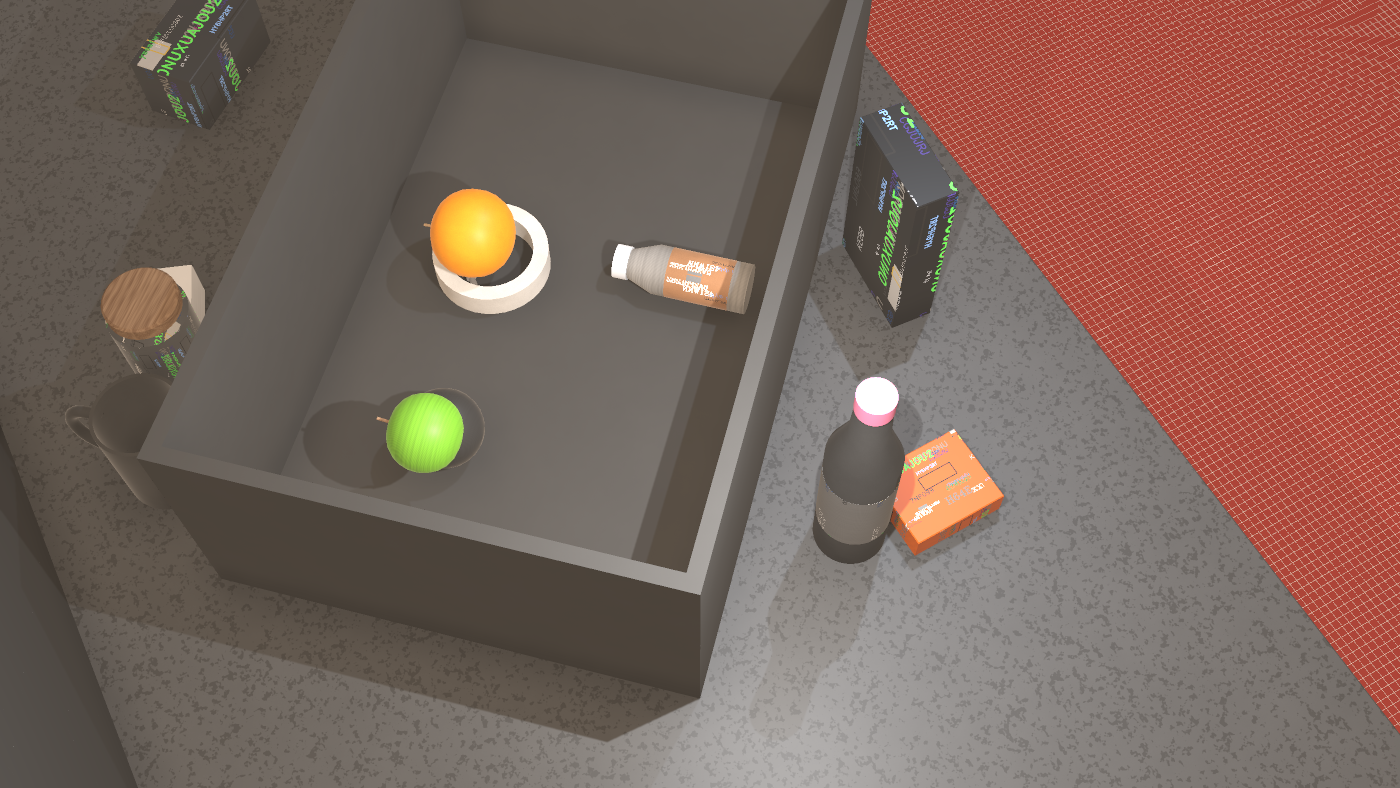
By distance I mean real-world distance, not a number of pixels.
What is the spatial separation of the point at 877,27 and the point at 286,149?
4.973 ft

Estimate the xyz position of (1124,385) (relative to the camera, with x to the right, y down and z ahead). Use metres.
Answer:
(0.367, -0.007, 1.364)

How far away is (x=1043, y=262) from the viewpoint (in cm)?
232.6

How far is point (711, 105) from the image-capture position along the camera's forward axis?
150.6 cm

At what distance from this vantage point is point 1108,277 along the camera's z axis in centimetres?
231.3

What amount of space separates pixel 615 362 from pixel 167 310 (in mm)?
371

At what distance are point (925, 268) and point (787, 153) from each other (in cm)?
22.4

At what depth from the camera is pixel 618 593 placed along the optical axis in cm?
107.3

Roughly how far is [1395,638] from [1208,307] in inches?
20.88

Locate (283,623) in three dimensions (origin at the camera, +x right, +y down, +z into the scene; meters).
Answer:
(-0.332, 0.183, 1.259)

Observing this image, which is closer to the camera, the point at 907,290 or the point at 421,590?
the point at 421,590

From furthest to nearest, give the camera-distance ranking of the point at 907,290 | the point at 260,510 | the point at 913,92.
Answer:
the point at 913,92, the point at 907,290, the point at 260,510

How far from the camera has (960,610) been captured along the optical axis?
1265mm

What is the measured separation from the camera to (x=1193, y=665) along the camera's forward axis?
1243mm

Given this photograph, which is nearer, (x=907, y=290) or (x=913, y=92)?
(x=907, y=290)

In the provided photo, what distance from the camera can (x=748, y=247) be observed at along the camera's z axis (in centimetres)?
142.8

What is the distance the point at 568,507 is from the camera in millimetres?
1304
